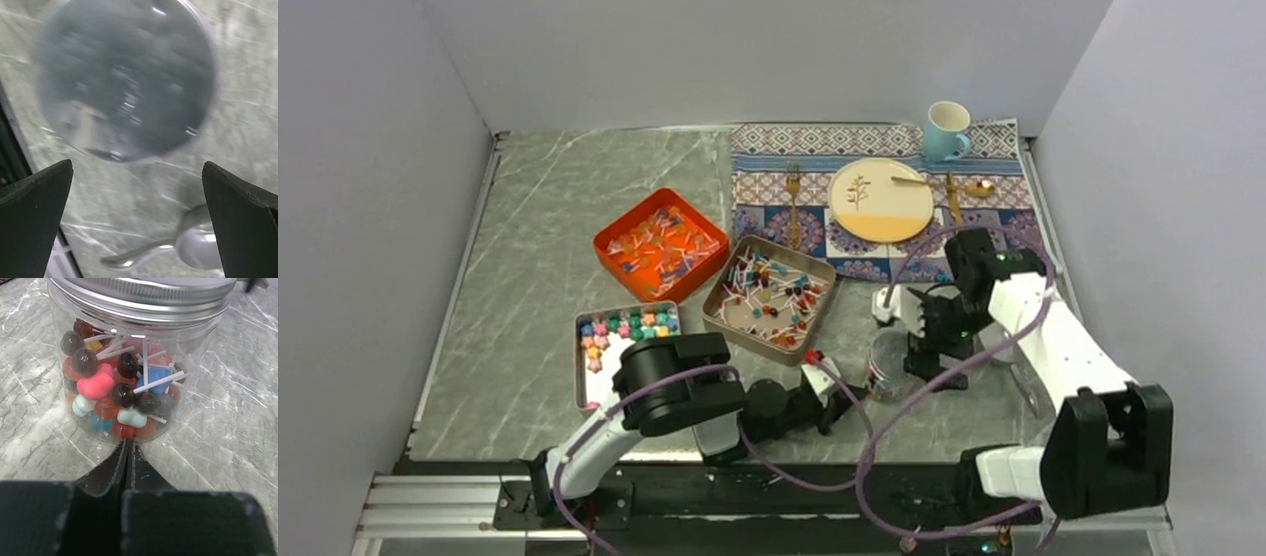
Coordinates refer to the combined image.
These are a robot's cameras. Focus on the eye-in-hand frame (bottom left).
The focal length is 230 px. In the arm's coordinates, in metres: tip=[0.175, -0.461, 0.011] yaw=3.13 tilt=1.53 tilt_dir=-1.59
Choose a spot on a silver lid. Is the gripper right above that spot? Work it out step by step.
Silver lid: pixel (140, 292)
Going straight down, the gripper lands at: (130, 445)
Offset right in the picture ≈ -0.009 m (measured in the arm's xy plane; from this camera angle, the point appears right of the landing spot)
Offset up in the picture ≈ 0.004 m
Picture right, in the arm's axes = (cos(yaw), sin(yaw)) = (cos(3.13), sin(3.13)) = (-1.000, 0.012)
Picture up, in the arm's axes = (-sin(yaw), cos(yaw)) = (-0.012, -1.000)
Move = offset right · picture right + offset up · picture up = -0.009 · (-1.000, 0.012) + 0.004 · (-0.012, -1.000) = (0.009, -0.004) m
New position = tip + move = (0.175, -0.461) + (0.009, -0.004) = (0.184, -0.465) m
Distance to move = √(0.009² + (-0.004)²) = 0.010 m
Lined up (within 0.02 m)? 0.010 < 0.02, so yes
